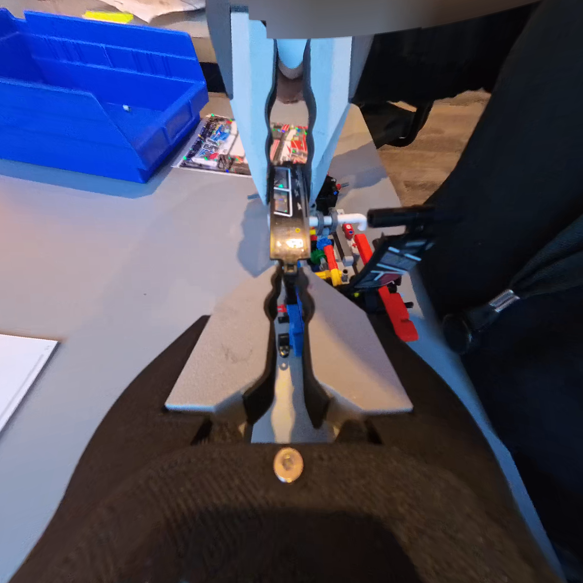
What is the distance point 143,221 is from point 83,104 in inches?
4.45

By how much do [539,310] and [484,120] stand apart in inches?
5.50

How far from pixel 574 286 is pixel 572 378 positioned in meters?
0.058

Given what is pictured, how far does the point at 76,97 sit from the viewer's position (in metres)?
0.232

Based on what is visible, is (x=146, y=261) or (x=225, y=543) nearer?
(x=225, y=543)

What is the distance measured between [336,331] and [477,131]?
8.22 inches

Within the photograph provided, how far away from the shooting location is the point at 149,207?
29.8cm

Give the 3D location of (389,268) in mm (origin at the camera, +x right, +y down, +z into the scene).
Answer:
(49, -11, 124)

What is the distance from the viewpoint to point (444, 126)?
1.953m

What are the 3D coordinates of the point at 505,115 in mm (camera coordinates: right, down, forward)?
(135, -111, 158)

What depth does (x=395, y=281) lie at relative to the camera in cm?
19.4

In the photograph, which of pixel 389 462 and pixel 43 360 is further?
pixel 43 360

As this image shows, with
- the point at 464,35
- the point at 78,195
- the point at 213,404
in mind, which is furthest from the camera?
the point at 78,195

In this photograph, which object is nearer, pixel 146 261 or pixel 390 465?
pixel 390 465

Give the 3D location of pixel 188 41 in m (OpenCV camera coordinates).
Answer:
(-0.144, -0.346, 0.344)

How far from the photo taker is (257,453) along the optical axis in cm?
5.1

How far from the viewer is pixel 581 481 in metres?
0.147

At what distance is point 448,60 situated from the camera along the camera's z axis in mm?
259

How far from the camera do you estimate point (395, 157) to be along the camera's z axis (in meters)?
1.667

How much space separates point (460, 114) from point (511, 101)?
267.7cm

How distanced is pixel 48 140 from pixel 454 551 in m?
0.450

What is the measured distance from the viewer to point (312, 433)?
0.180 meters

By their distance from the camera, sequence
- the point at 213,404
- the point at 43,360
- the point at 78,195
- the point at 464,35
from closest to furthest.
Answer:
the point at 213,404, the point at 43,360, the point at 464,35, the point at 78,195
